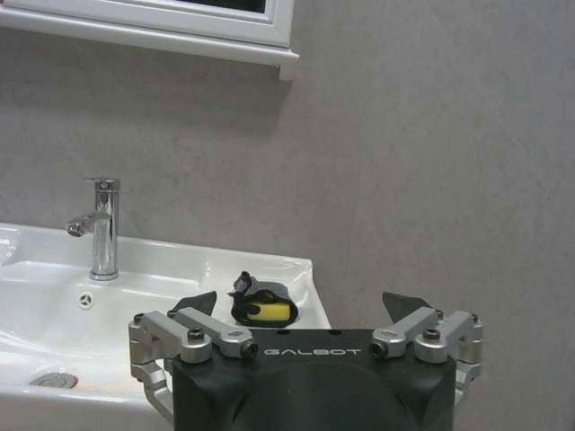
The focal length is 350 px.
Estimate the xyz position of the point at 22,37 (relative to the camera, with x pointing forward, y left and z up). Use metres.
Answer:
(0.692, 0.520, 0.359)

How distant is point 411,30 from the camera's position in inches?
28.56

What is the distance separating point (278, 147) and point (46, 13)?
46.3 cm

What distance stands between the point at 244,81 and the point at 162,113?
18.2 cm

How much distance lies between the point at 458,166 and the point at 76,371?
0.83m

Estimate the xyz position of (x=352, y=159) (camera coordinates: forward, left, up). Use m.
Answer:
(0.745, -0.146, 0.124)

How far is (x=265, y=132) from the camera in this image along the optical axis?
731 mm

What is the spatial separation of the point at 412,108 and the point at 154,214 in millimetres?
589

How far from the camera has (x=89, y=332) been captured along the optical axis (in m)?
0.61

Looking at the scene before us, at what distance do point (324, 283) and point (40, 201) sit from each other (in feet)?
2.05

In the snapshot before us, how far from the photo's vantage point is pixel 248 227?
748 mm

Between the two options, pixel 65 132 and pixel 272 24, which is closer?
pixel 272 24

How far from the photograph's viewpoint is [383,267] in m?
0.77

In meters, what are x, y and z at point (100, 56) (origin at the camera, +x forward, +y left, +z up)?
(0.701, 0.370, 0.327)

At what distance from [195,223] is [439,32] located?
25.63 inches

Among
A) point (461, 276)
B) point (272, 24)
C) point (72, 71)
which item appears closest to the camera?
point (272, 24)

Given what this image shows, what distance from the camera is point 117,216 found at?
2.175 ft

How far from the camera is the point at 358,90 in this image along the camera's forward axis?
732 mm

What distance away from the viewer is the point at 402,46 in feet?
2.39

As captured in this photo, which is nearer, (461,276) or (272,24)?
(272,24)

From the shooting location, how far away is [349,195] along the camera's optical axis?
75.2cm

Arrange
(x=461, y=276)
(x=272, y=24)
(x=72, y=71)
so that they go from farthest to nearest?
(x=461, y=276) → (x=72, y=71) → (x=272, y=24)
